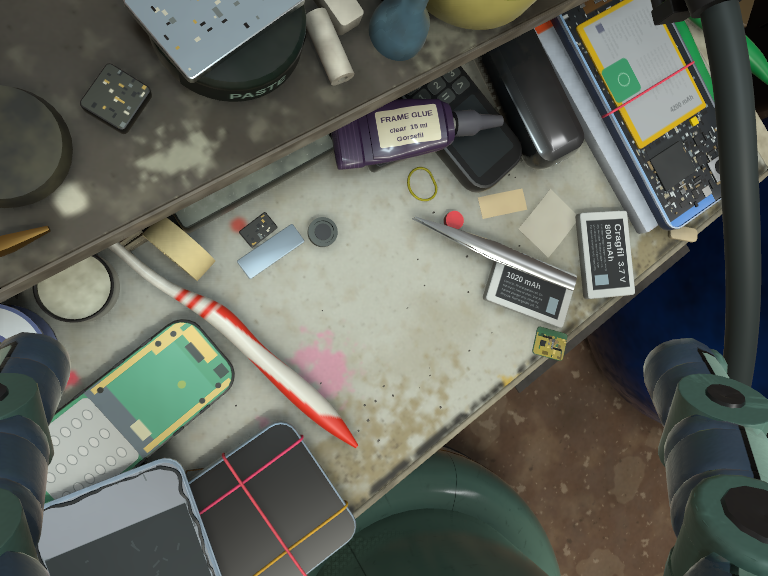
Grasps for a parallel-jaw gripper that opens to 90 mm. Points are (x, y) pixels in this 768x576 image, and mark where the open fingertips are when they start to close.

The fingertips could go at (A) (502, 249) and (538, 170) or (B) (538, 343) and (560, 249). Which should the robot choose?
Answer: B

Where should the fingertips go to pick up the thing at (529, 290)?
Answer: [[475, 317], [502, 228]]

